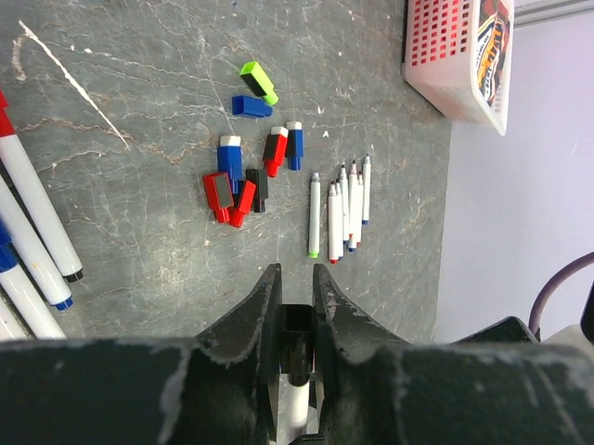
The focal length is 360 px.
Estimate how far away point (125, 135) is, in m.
0.197
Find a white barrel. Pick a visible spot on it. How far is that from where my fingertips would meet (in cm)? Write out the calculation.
Where the fingertips would meet: at (297, 268), depth ≈ 14.9 cm
White barrel: at (19, 167), depth ≈ 15.2 cm
Forward = object depth − fingertip depth = 15.2 − 14.9 = 0.3 cm
Right of the fingertips ≈ -11.8 cm
Down from the fingertips ≈ -4.3 cm
Straight-line distance = √(forward² + right² + down²) = √(0.3² + (-11.8)² + (-4.3)²) = 12.6 cm
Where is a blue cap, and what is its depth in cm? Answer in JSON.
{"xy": [67, 303], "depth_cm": 17.2}
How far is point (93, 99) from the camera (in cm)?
18.3
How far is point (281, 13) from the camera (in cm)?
29.7
